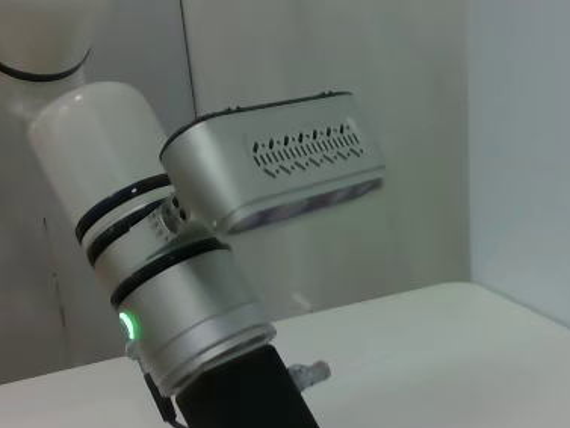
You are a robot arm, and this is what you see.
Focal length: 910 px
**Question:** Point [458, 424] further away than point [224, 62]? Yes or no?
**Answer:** No

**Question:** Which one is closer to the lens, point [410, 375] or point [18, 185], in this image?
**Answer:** Point [410, 375]

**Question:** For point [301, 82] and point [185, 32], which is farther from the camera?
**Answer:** Point [185, 32]

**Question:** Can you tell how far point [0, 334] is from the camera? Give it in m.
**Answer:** Around 1.69 meters

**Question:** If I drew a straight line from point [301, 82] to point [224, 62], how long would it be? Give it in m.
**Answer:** Around 0.29 meters

